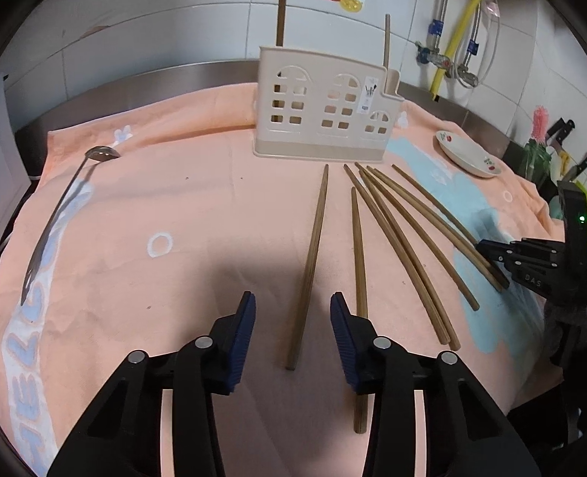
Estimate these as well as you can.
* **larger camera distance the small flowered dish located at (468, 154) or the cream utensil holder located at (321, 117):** The small flowered dish
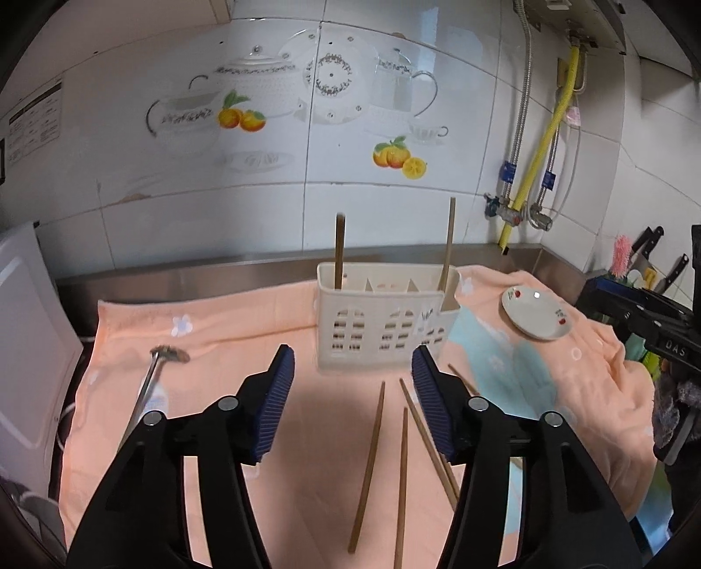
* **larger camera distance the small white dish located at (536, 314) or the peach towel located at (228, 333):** The small white dish
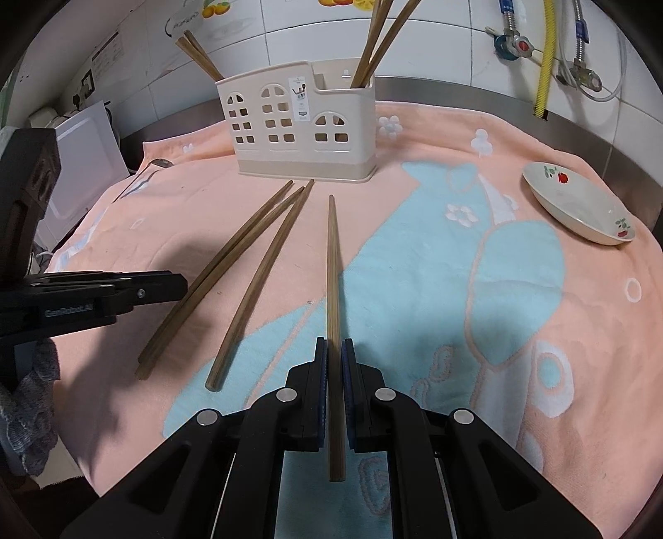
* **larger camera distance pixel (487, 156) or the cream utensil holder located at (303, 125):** Pixel (487, 156)
